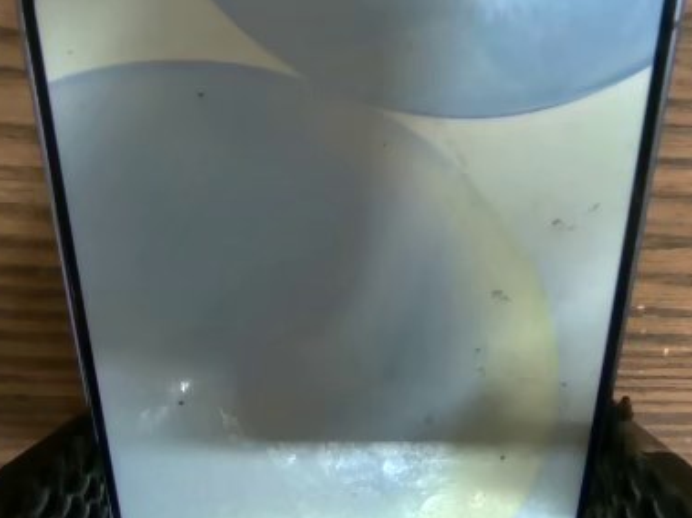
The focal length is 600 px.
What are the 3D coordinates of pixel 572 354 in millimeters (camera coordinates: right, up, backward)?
(32, -14, -86)

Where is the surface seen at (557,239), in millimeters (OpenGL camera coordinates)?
(28, 3, -79)

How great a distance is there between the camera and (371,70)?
0.230 feet

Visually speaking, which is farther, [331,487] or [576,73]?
[331,487]

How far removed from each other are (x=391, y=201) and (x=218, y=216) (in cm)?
2.2

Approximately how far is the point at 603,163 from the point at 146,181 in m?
0.058

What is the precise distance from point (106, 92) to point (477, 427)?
2.73 inches

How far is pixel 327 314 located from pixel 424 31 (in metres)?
0.039

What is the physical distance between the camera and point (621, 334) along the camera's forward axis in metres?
0.085

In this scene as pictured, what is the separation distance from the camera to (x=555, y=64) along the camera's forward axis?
2.78 inches

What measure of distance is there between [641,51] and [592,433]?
55mm

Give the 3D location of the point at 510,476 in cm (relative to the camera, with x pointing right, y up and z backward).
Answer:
(2.5, -3.4, -9.4)

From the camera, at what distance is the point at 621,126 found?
0.242ft

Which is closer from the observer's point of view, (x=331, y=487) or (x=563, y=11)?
(x=563, y=11)

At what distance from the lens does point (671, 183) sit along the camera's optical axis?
8.5 cm

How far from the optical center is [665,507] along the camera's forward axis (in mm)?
73

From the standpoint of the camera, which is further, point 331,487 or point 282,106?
point 331,487

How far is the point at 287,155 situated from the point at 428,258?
23 millimetres

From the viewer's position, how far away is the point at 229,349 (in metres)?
0.084

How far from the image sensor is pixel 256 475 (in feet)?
0.304

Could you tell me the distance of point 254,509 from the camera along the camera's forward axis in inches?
3.75
